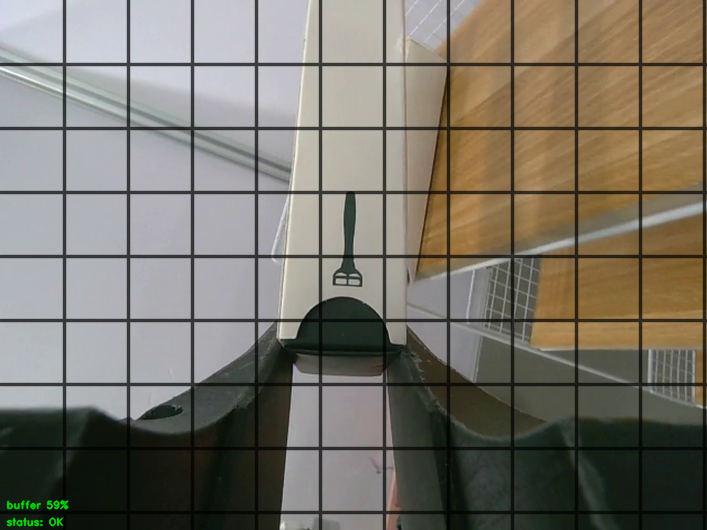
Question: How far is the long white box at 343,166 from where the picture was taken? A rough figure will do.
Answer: 0.12 meters

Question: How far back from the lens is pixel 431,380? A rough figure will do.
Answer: 0.09 meters

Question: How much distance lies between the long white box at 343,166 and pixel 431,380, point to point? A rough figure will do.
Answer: 0.06 meters

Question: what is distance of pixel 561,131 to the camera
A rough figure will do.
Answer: 0.17 meters

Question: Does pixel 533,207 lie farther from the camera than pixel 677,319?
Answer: No

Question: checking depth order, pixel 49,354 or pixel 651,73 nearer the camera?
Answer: Pixel 651,73

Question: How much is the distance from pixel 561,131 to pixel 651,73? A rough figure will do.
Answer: 0.04 meters

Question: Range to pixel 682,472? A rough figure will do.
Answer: 0.03 meters

